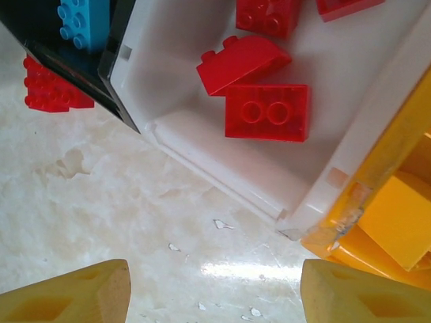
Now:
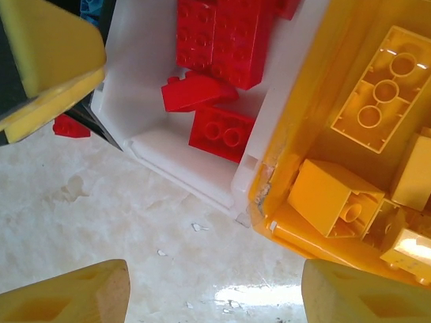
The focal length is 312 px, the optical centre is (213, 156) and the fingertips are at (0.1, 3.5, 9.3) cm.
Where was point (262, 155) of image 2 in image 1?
[356, 170]
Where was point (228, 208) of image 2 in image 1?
[273, 218]
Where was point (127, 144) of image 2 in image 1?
[150, 128]
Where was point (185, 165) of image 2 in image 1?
[221, 159]
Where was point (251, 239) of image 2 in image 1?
[284, 245]
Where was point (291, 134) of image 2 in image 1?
[407, 148]
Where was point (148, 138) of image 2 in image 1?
[174, 122]
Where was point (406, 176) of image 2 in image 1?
out of view
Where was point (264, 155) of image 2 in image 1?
[359, 171]
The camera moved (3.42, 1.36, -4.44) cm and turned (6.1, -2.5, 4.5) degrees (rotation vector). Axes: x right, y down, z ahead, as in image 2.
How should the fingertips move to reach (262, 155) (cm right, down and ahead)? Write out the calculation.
Same point in image 1: (356, 170)
Lens distortion: small
With the camera's turn undone = (356, 170) rotated by (-6.1, 2.5, -4.5) degrees = (376, 192)
Shift in x = 376 - 262 = 114 px
Pixels from centre = 376 - 213 = 163 px
Depth = (focal length * move right - pixels from centre * move ahead) / shift = (312 * 3.42 - 163 * (-4.44)) / 114 = (1067.04 - (-723.72)) / 114 = 1790.76 / 114 = 15.7 cm
Right of the camera = (x - centre x) * depth / focal length = (262 - 213) * 15.7 / 312 = 2.5 cm
Down from the camera = (y - centre y) * depth / focal length = (155 - 156) * 15.7 / 312 = -0.1 cm
From the fingertips = (right, down, depth) - fingertips = (2.5, -0.1, 15.7) - (0.1, 3.5, 9.3) = (2.4, -3.6, 6.4) cm
Between the fingers? no
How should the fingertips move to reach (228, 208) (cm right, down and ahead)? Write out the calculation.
Same point in image 1: (273, 218)
Lens distortion: small
With the camera's turn undone = (273, 218) rotated by (-6.1, 2.5, -4.5) degrees = (295, 248)
Shift in x = 295 - 228 = 67 px
Pixels from centre = 295 - 213 = 82 px
Depth = (focal length * move right - pixels from centre * move ahead) / shift = (312 * 3.42 - 82 * (-4.44)) / 67 = (1067.04 - (-364.08)) / 67 = 1431.12 / 67 = 21.4 cm
Right of the camera = (x - centre x) * depth / focal length = (228 - 213) * 21.4 / 312 = 1.0 cm
Down from the camera = (y - centre y) * depth / focal length = (208 - 156) * 21.4 / 312 = 3.6 cm
From the fingertips = (right, down, depth) - fingertips = (1.0, 3.6, 21.4) - (0.1, 3.5, 9.3) = (0.9, 0.1, 12.1) cm
Between the fingers? no
